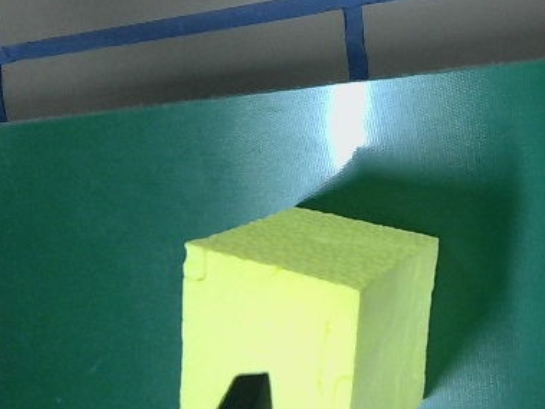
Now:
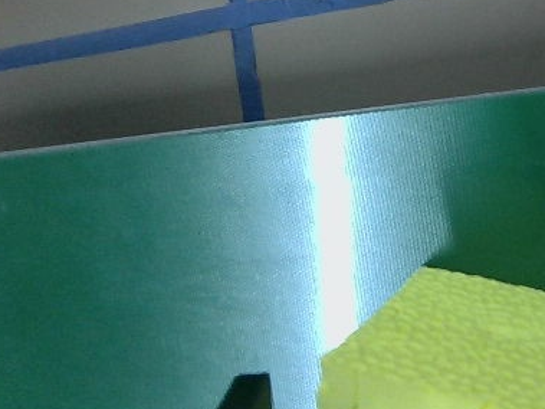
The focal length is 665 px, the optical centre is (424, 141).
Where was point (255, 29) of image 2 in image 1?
[365, 8]
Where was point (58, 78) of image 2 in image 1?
[186, 50]
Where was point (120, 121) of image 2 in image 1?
[239, 88]
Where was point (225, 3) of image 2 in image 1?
out of view
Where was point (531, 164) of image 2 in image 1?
out of view
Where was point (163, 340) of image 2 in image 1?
hidden
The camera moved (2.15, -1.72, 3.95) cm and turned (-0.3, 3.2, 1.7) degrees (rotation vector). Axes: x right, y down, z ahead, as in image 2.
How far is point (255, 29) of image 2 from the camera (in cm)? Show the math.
In image 1: (365, 8)
Lens distortion: small
With the camera's turn undone = (365, 8) rotated by (0.3, -3.2, -1.7) degrees = (323, 6)
Shift in x = 323 - 255 = 68 px
Pixels from centre = 323 - 424 = -101 px
Depth = (focal length × move right - pixels from centre × move ahead) / shift = (665 × 2.15 - (-101) × 3.95) / 68 = (1429.75 - (-398.95)) / 68 = 1828.7 / 68 = 26.9 cm
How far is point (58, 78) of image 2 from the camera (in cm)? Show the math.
In image 1: (186, 50)
Lens distortion: small
With the camera's turn undone = (186, 50) rotated by (0.3, -3.2, -1.7) degrees = (140, 52)
Shift in x = 140 - 58 = 82 px
Pixels from centre = 140 - 424 = -284 px
Depth = (focal length × move right - pixels from centre × move ahead) / shift = (665 × 2.15 - (-284) × 3.95) / 82 = (1429.75 - (-1121.8)) / 82 = 2551.55 / 82 = 31.1 cm
